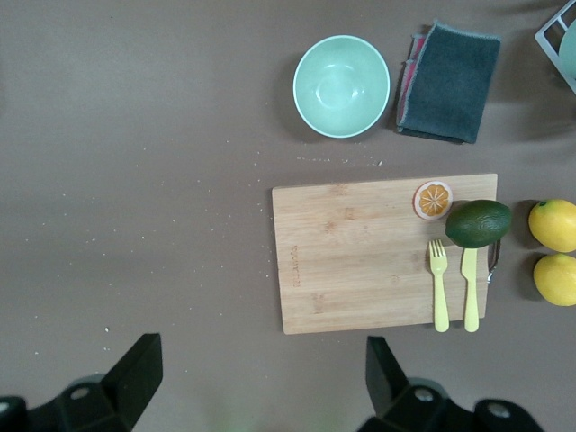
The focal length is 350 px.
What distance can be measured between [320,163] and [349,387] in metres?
0.392

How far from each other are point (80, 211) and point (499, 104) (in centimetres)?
62.3

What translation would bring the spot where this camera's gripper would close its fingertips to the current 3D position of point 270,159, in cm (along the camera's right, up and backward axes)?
(-1.7, 14.2, -33.4)

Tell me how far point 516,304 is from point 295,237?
0.388 meters

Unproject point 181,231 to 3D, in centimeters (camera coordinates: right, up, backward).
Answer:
(-16.3, -2.1, -52.2)

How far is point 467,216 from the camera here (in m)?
0.467

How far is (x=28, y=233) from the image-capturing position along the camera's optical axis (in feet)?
1.690

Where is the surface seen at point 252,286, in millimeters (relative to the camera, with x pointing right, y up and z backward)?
(-59, -109, -549)

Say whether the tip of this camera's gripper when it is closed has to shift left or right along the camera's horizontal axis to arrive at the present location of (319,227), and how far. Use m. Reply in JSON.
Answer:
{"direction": "right", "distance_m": 0.054}

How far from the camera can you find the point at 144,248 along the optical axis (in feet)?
1.730

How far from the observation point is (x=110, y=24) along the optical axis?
446 millimetres

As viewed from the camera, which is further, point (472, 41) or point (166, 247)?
point (166, 247)

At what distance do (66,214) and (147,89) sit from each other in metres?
0.221

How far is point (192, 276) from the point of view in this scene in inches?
21.31

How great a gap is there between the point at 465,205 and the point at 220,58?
0.389 metres

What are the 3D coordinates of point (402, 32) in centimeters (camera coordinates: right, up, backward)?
(15.0, 24.5, -45.9)

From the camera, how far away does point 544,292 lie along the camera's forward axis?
0.533 meters

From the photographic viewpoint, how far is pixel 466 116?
0.473 m

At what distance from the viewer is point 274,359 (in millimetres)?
585

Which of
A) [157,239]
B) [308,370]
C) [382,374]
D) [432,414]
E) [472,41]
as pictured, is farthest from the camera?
[308,370]

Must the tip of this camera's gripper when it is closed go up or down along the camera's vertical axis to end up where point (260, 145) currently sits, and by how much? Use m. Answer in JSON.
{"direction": "up", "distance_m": 0.162}

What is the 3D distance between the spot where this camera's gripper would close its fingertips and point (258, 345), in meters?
0.442

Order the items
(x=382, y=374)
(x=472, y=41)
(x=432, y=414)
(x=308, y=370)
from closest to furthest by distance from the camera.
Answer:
1. (x=432, y=414)
2. (x=382, y=374)
3. (x=472, y=41)
4. (x=308, y=370)

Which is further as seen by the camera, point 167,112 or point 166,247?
point 166,247

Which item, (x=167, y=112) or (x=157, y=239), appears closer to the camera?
(x=167, y=112)

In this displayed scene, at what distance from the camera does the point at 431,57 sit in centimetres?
45.3

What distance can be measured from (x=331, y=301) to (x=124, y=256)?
0.326 meters
